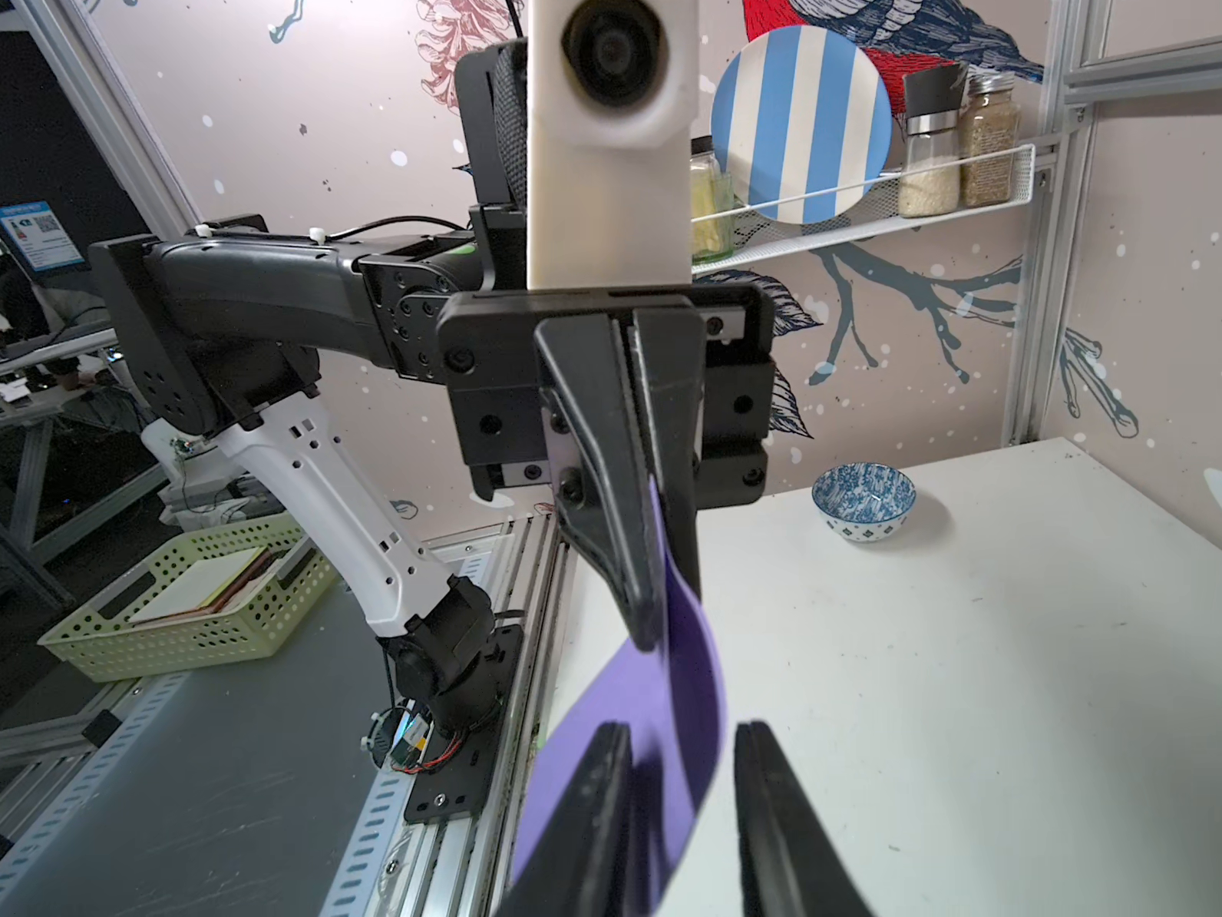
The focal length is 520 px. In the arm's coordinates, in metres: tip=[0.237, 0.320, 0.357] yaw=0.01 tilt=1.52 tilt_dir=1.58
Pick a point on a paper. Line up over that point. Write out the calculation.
Paper: at (678, 656)
Spot straight below the gripper: (681, 746)
Gap right in the picture ≈ 0.002 m
Gap up in the picture ≈ 0.007 m
Picture right, in the arm's axes = (cos(yaw), sin(yaw)) = (cos(0.01), sin(0.01)) = (1.000, 0.010)
Picture up, in the arm's axes = (-sin(yaw), cos(yaw)) = (-0.010, 1.000)
Move = gap right × picture right + gap up × picture up = 0.002 × (1.000, 0.010) + 0.007 × (-0.010, 1.000) = (0.002, 0.007) m
Goal = tip + move = (0.237, 0.320) + (0.002, 0.007) = (0.239, 0.327) m
Distance to move = √(0.002² + 0.007²) = 0.007 m
Already lined up (within 0.02 m)? 0.007 < 0.02, so yes
